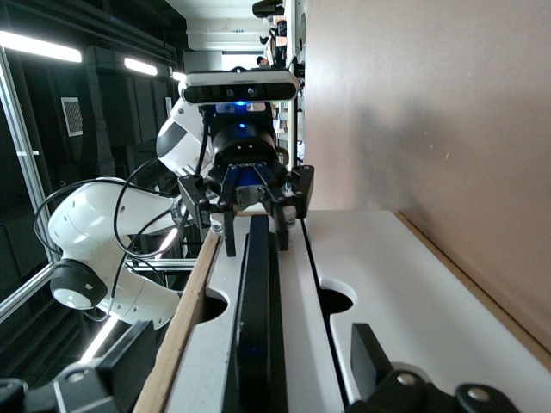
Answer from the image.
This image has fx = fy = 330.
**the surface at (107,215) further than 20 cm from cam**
Yep.

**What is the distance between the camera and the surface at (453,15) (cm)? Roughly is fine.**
25

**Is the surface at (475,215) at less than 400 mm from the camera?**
Yep.

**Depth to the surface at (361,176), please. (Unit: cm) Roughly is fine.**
52

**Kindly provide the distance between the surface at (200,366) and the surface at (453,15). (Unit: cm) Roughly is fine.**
30

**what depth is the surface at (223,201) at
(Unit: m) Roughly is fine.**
0.29

